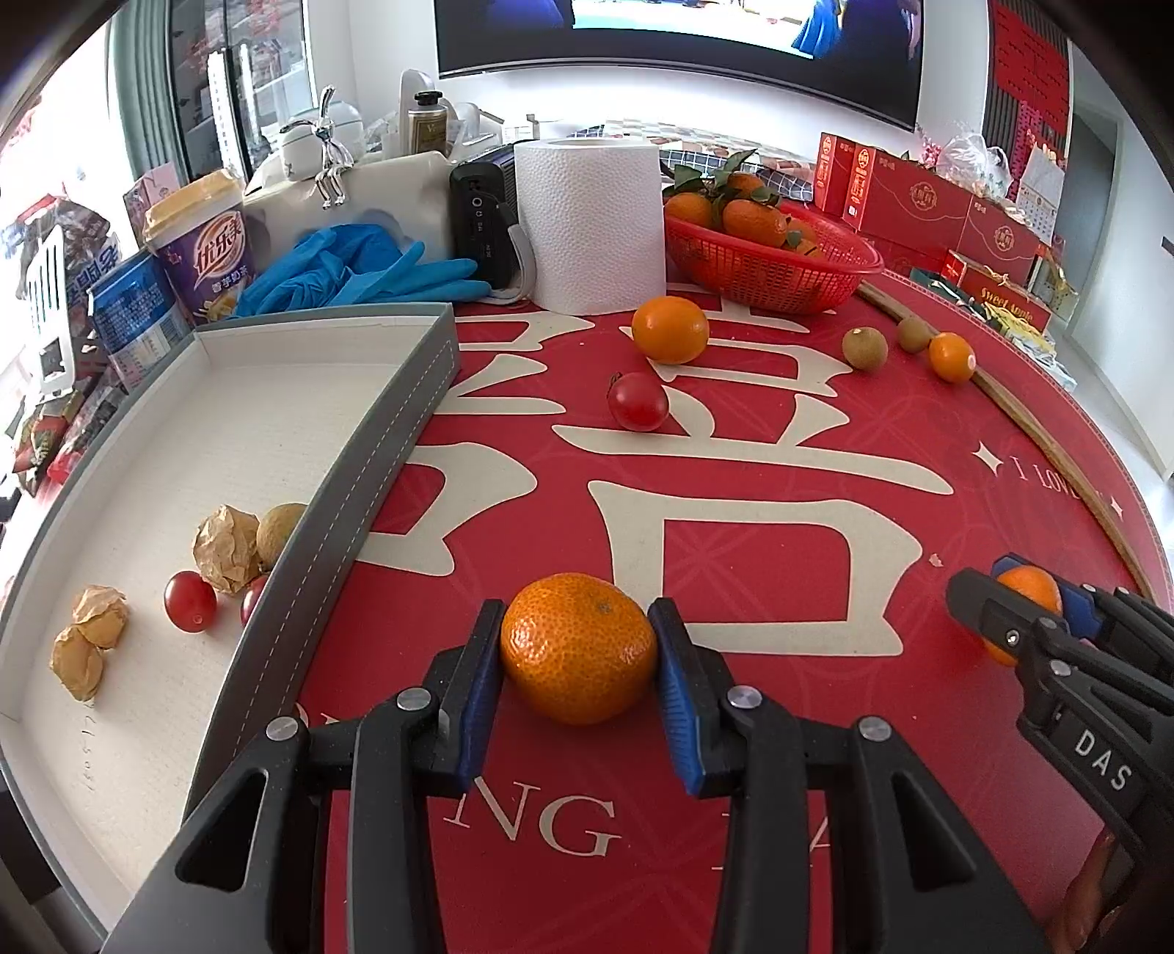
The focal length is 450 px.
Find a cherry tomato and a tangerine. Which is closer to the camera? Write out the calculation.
Cherry tomato: pixel (637, 400), depth ≈ 16.7 cm
Tangerine: pixel (577, 646), depth ≈ 9.2 cm
Depths: 9.2 < 16.7
Closer: tangerine
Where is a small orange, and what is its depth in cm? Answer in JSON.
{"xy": [950, 356], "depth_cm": 19.8}
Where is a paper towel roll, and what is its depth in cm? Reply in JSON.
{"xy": [587, 219], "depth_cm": 19.8}
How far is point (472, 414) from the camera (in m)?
0.188
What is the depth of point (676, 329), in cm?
18.9
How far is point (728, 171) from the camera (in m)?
0.225
